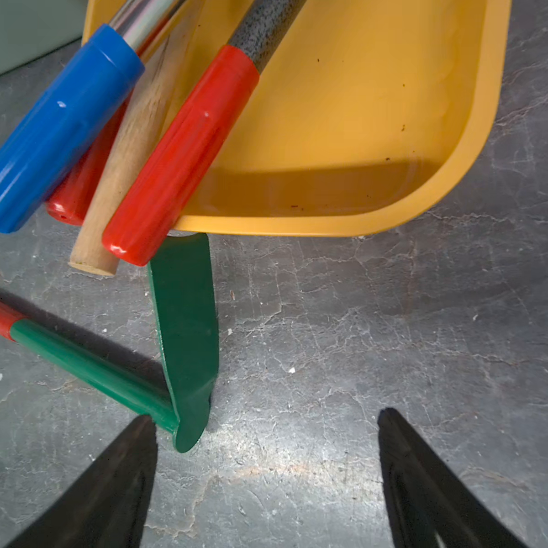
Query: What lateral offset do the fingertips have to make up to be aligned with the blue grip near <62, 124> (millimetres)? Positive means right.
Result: -101
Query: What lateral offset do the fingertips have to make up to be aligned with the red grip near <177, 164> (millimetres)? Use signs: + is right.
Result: -43
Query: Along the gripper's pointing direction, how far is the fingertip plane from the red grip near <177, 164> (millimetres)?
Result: 92
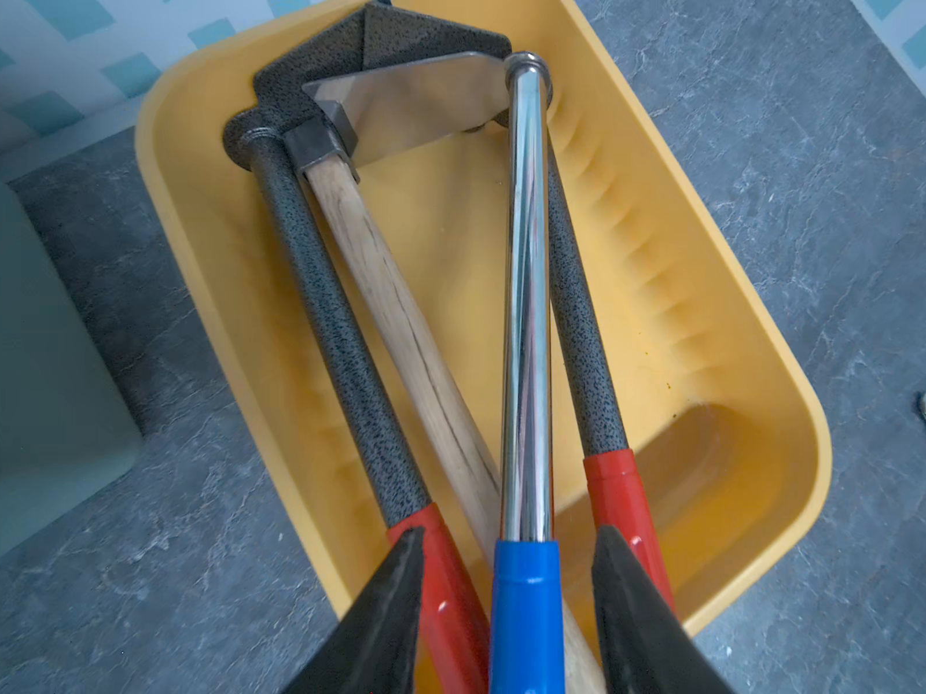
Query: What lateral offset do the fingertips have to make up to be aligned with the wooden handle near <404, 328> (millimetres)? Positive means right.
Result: -53
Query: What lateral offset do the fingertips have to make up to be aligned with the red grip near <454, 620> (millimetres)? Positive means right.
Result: -21
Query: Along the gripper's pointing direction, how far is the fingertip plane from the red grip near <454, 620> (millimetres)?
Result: 30
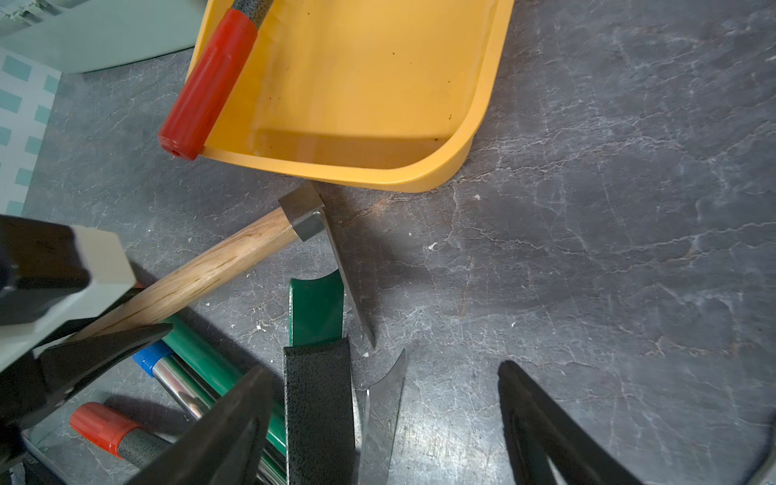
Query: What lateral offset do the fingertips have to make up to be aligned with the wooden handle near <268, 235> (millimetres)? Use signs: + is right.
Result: -86
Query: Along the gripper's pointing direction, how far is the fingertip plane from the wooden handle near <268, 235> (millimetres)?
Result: 118
